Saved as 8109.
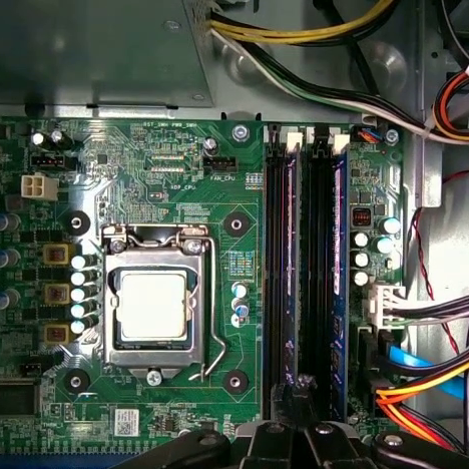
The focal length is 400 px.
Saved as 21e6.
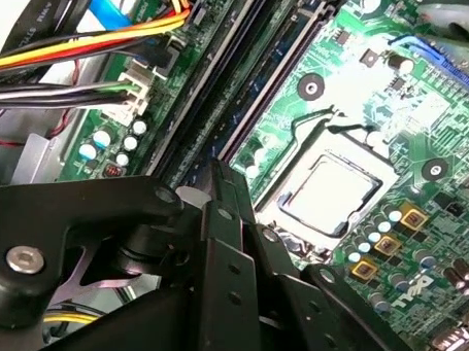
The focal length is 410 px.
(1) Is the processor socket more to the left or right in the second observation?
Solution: right
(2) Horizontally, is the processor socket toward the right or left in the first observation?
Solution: left
